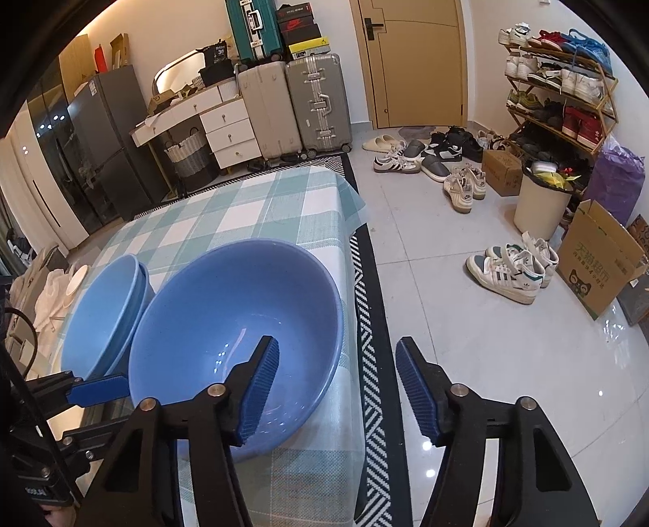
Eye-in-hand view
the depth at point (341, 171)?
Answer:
158.9 cm
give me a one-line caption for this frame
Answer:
A gripper camera looks over a table with blue plastic basins in a room with shoes and suitcases around the floor and walls.
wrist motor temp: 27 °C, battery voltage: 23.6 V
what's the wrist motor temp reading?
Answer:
27 °C
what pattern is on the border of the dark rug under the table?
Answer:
It has a black and white geometric pattern.
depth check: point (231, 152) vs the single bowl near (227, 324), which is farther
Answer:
point (231, 152)
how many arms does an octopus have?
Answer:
eight
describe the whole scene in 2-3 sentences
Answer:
Blue plastic basins sit on a cloth-covered table in the foreground, with black gripper fingers at the bottom of the view. Behind the table are suitcases, a white set of drawers and a closed door. On the right, shoes fill a rack and lie on the pale tiled floor near a bin and a cardboard box.
